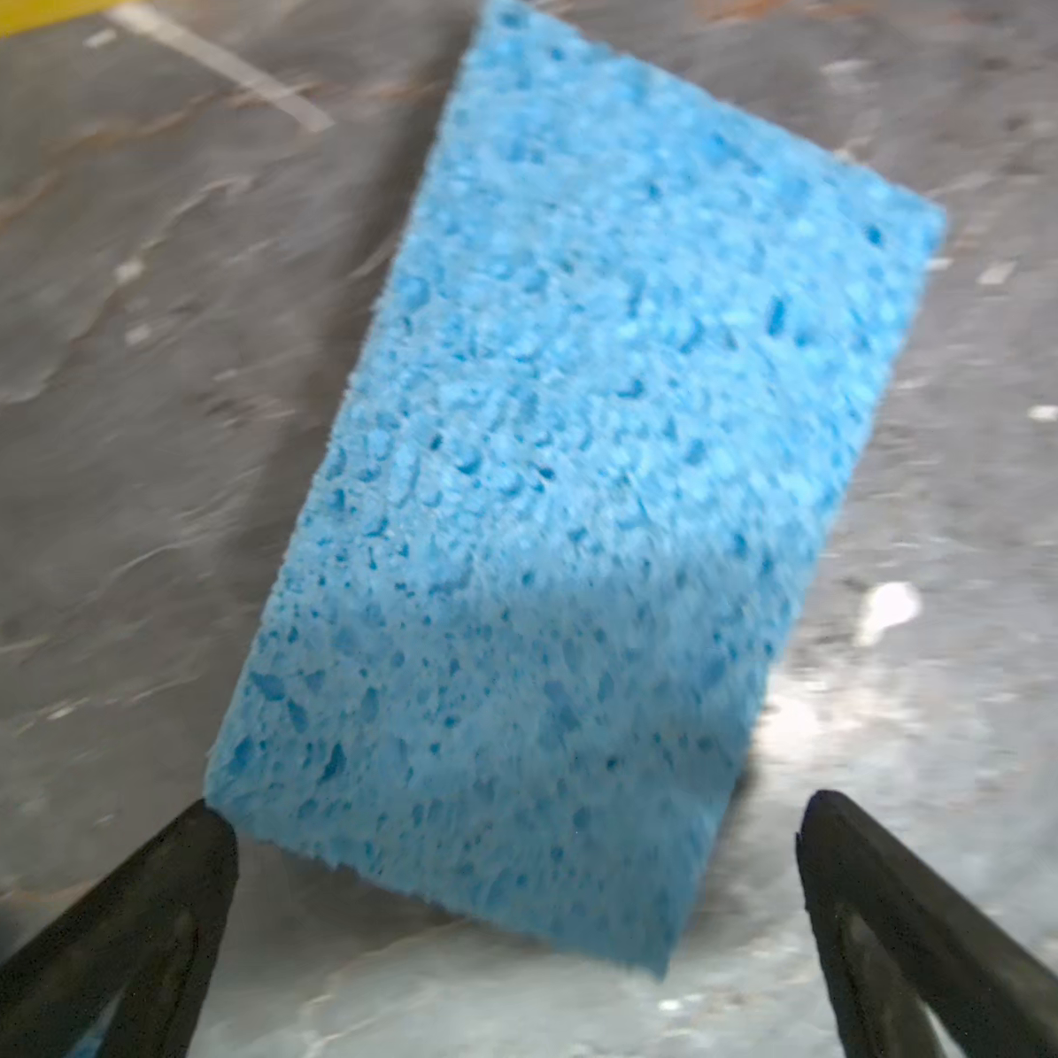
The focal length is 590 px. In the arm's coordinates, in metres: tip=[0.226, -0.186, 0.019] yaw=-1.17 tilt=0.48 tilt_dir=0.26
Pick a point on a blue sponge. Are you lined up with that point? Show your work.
Blue sponge: pixel (648, 303)
Going straight down, the gripper lands at: (520, 840)
Error right in the picture ≈ 0.018 m
Error up in the picture ≈ 0.077 m
Picture right, in the arm's axes = (cos(yaw), sin(yaw)) = (cos(-1.17), sin(-1.17)) = (0.390, -0.921)
Picture up, in the arm's axes = (-sin(yaw), cos(yaw)) = (0.921, 0.390)
Move = error right × picture right + error up × picture up = 0.018 × (0.390, -0.921) + 0.077 × (0.921, 0.390) = (0.078, 0.013) m
Target = tip + move = (0.226, -0.186) + (0.078, 0.013) = (0.304, -0.173) m
Distance to move = √(0.078² + 0.013²) = 0.079 m
Lined up (within 0.02 m)? 0.079 ≥ 0.02, so no
